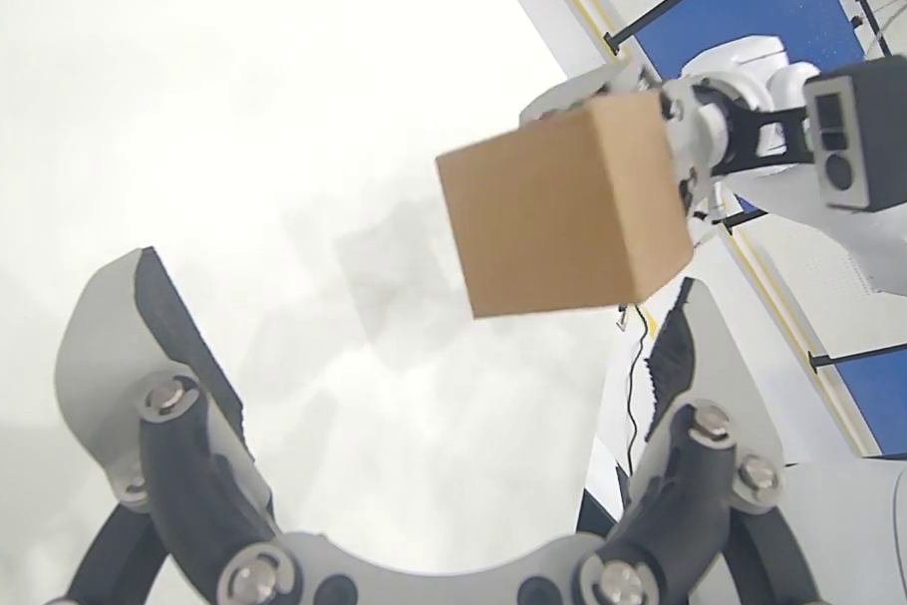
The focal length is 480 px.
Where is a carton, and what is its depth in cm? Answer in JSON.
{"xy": [566, 208], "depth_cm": 18.9}
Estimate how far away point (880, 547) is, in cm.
34.2
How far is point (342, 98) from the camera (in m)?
0.356
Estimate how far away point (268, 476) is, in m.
0.235
